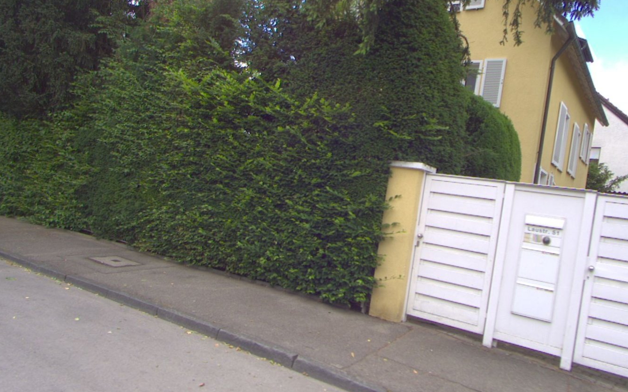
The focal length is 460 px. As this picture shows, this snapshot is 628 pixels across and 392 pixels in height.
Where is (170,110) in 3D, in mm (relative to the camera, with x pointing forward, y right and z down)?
(8428, -2525, -1447)

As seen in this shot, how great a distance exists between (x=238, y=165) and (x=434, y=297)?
3.53 meters

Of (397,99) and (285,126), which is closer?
(397,99)

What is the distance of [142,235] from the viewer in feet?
28.7

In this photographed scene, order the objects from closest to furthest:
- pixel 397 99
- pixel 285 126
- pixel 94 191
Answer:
pixel 397 99 → pixel 285 126 → pixel 94 191

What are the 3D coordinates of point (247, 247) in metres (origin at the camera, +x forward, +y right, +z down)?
(7.13, -1.01, 0.76)

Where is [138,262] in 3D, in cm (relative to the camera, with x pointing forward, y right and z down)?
(795, -293, 109)

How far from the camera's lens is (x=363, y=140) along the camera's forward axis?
6.11 m

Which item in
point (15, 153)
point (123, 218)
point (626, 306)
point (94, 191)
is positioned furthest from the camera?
point (15, 153)

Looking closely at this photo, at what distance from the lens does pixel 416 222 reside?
5.89m

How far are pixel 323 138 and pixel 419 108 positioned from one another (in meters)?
1.42

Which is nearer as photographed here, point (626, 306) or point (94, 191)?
point (626, 306)

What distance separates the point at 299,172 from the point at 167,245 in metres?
3.20

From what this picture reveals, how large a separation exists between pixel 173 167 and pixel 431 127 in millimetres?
4606

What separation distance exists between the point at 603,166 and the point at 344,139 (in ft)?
77.7

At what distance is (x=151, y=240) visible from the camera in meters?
8.58

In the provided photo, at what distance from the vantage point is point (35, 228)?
10.3 meters

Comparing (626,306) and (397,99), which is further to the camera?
(397,99)

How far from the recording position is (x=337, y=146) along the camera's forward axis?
6.37m

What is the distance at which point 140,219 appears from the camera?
28.8 ft

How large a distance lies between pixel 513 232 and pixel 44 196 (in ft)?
32.9

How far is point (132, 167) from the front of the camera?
8.88m

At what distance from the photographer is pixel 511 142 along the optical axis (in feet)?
27.2
